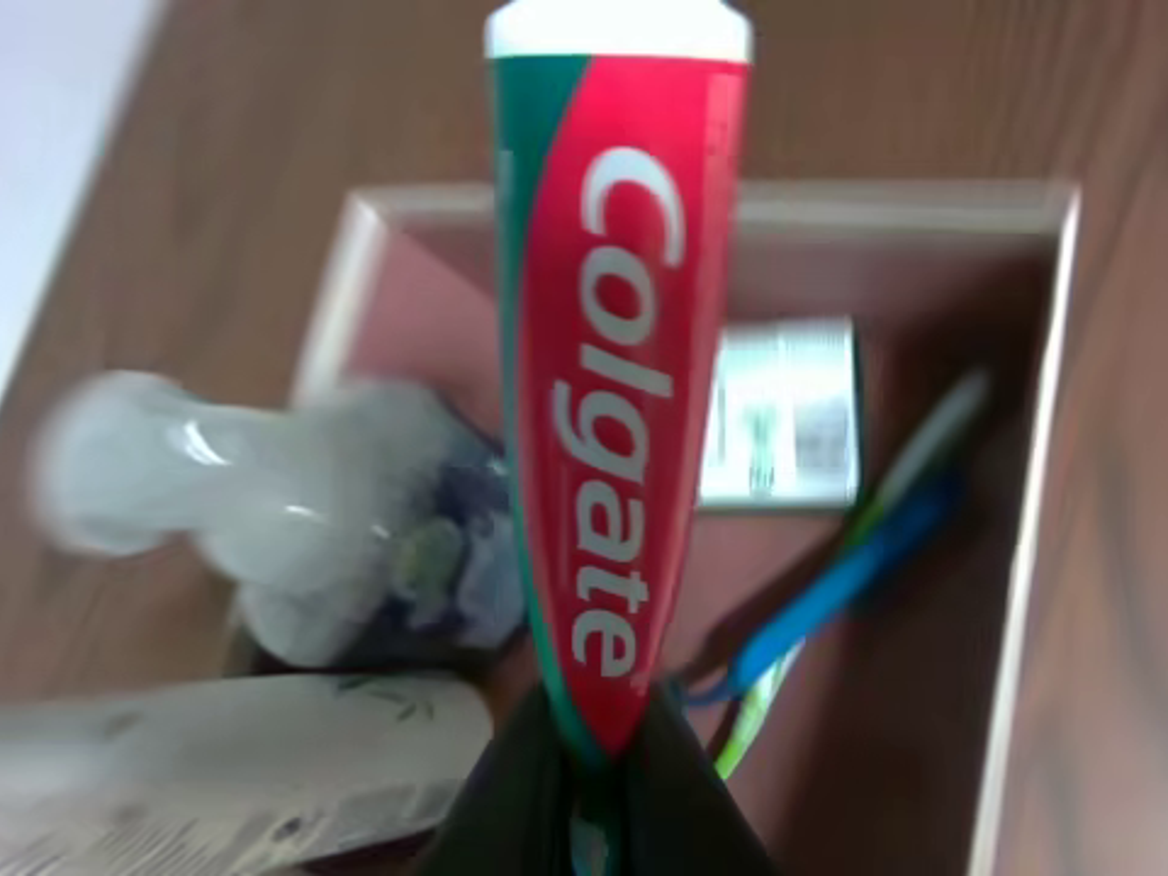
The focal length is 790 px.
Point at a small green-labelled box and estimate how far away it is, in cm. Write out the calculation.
Location: (782, 417)
Opposite edges: (779, 322), (779, 509)
Apparent size = 509 − 322 = 187 px
Physical size ≈ 5.7 cm
Depth = focal length × physical size ÷ apparent size = 790 × 5.7 ÷ 187 = 24.1 cm
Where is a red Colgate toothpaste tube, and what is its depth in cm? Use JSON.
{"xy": [609, 366], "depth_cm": 6.2}
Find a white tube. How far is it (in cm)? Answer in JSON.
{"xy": [113, 767], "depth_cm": 13.5}
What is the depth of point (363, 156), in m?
0.37
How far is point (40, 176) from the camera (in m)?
0.45
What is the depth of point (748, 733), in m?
0.24
